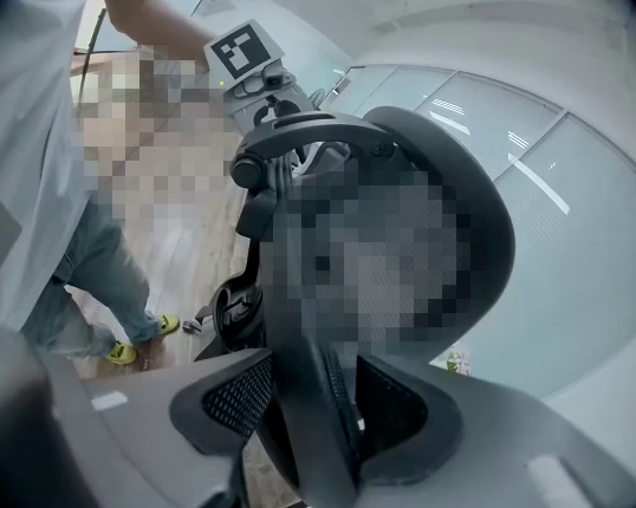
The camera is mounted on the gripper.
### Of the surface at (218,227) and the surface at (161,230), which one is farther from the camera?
surface at (218,227)

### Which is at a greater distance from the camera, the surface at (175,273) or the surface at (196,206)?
surface at (196,206)

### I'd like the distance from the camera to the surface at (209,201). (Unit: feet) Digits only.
5.4

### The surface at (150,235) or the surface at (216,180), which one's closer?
surface at (150,235)

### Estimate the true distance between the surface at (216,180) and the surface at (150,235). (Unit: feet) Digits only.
3.7

